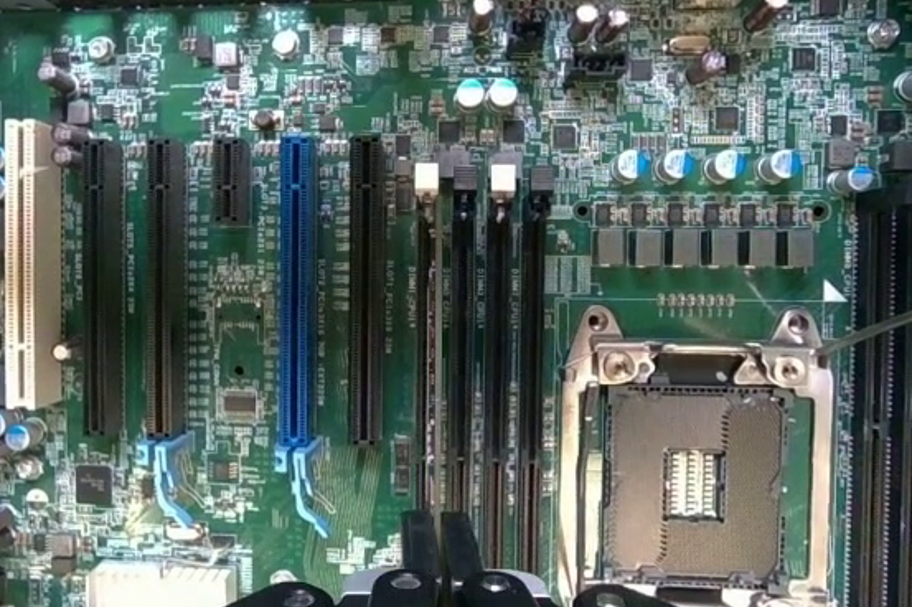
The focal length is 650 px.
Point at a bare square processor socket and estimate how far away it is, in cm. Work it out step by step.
Position in the image: (700, 485)
Edges: (559, 467), (829, 470)
Apparent size = √((829 − 559)² + (470 − 467)²) = 270 px
Actual size ≈ 7.7 cm
Distance = focal length × actual size ÷ apparent size = 650 × 7.7 ÷ 270 = 18.5 cm
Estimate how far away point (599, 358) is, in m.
0.187
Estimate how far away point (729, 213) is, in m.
0.186
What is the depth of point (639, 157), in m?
0.181
